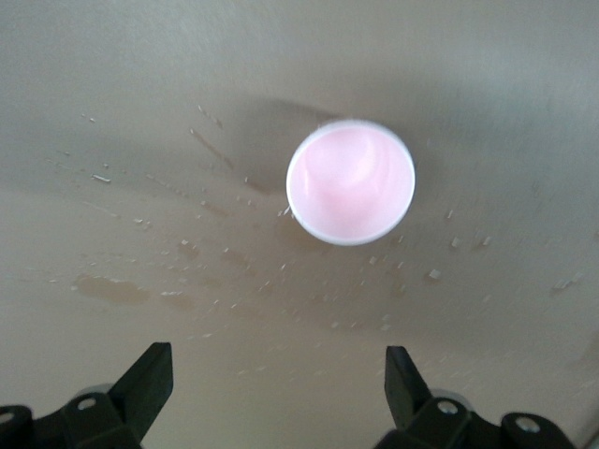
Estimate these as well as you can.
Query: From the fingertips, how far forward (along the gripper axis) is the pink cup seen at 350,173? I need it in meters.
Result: approx. 0.139 m
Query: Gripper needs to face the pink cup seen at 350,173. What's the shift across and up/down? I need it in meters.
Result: right: 0.049 m, up: 0.095 m
